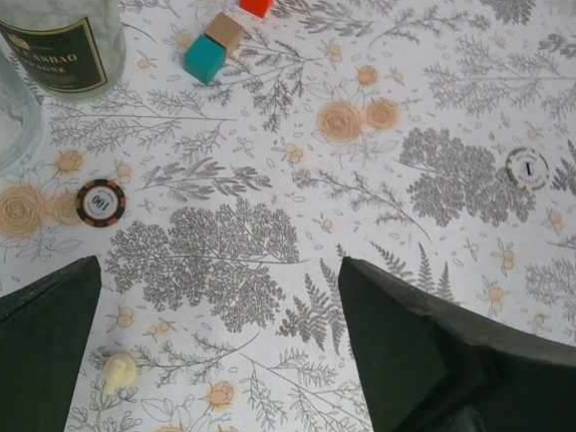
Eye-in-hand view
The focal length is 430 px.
Q1. closer to the fingers: the poker chip at (99, 201) or the teal cube
A1. poker chip

Q2. How far are the pincers' tips from the round token at (528, 169) in meters? Leave out the unit.
A2. 0.37

